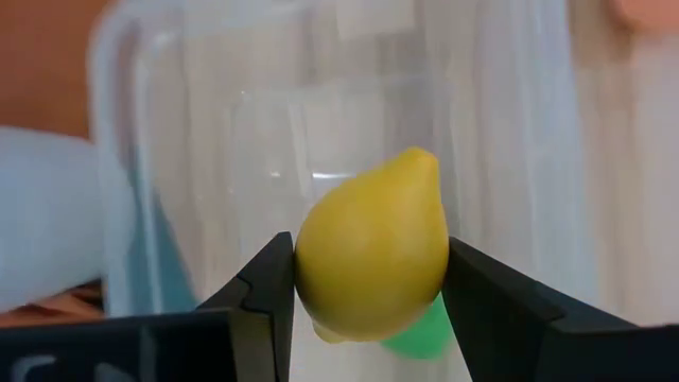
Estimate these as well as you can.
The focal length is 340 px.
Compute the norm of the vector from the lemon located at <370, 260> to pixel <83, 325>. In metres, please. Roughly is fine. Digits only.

0.06

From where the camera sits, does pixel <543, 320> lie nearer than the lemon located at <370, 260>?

Yes

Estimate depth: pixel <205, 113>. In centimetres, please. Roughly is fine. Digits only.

20

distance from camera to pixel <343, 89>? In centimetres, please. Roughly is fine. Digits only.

19

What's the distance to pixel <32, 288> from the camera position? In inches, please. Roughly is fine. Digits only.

6

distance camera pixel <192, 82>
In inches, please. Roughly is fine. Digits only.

8

